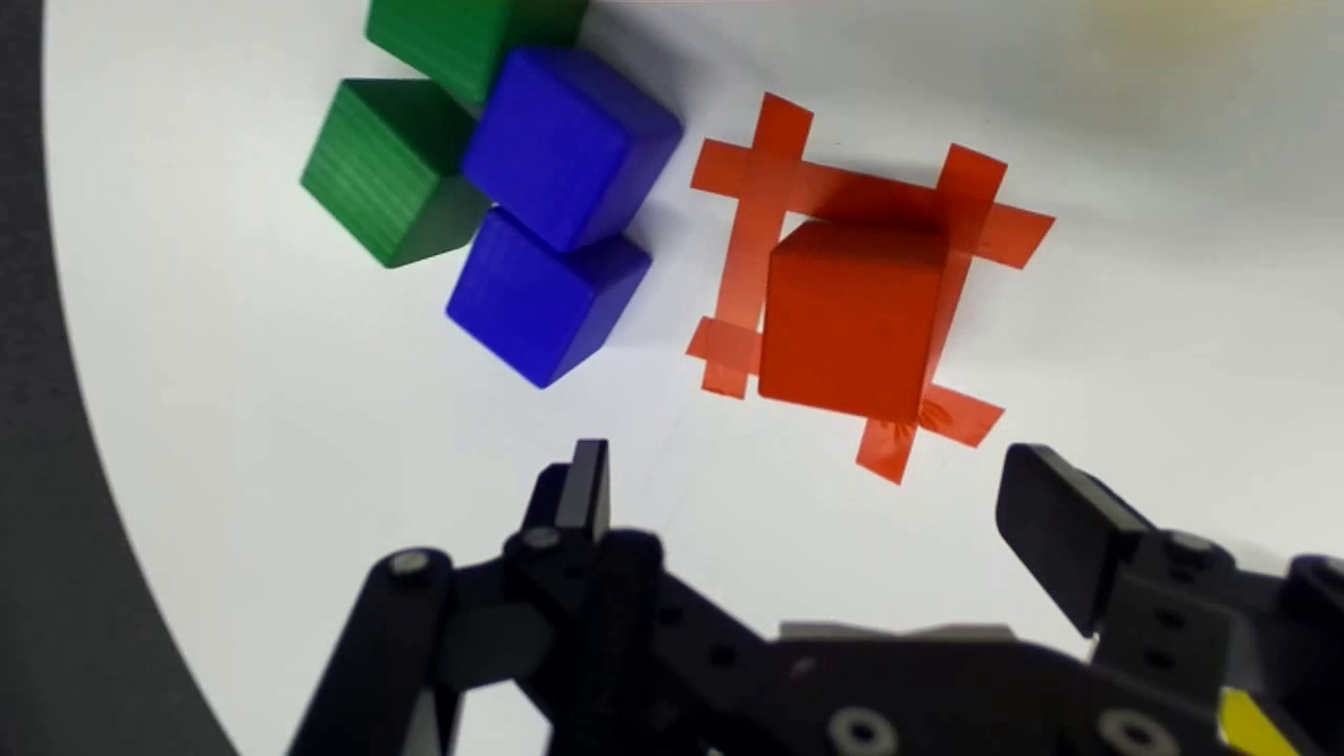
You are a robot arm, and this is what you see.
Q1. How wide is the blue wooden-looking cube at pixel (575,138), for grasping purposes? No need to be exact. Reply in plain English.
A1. The blue wooden-looking cube at pixel (575,138): about 63 millimetres.

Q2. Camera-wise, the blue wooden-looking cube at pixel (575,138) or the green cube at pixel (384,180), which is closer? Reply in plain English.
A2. the blue wooden-looking cube

